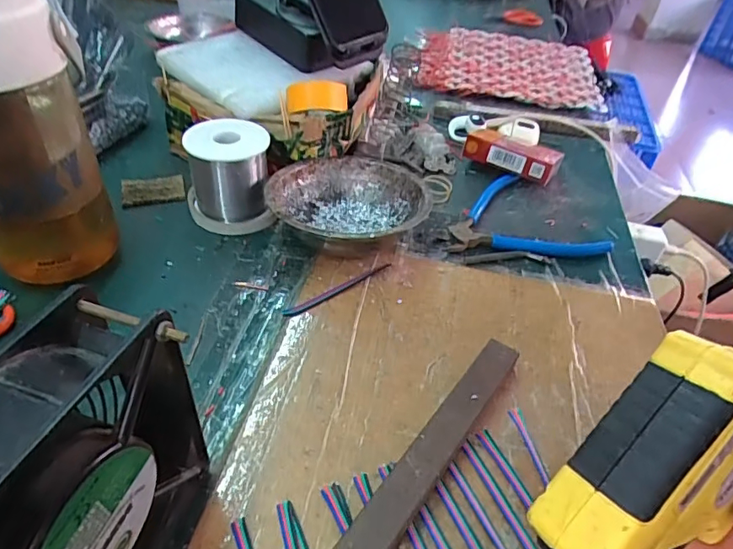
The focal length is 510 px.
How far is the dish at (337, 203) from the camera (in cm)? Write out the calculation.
Endpoints: (264, 192), (432, 203)
Actual size ≈ 13.6 cm
Apparent size = √((432 - 264)² + (203 - 192)²) = 168 px
Distance = focal length · actual size / apparent size = 510 · 13.6 / 168 = 41.3 cm
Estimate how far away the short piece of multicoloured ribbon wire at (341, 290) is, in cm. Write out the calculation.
Endpoints: (284, 316), (390, 265)
Actual size ≈ 8.5 cm
Apparent size = √((390 - 284)² + (316 - 265)²) = 118 px
Distance = focal length · actual size / apparent size = 510 · 8.5 / 118 = 36.7 cm
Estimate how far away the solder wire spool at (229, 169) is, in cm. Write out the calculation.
Endpoints: (228, 118), (228, 235)
Actual size ≈ 9.6 cm
Apparent size = 235 - 118 = 117 px
Distance = focal length · actual size / apparent size = 510 · 9.6 / 117 = 41.8 cm
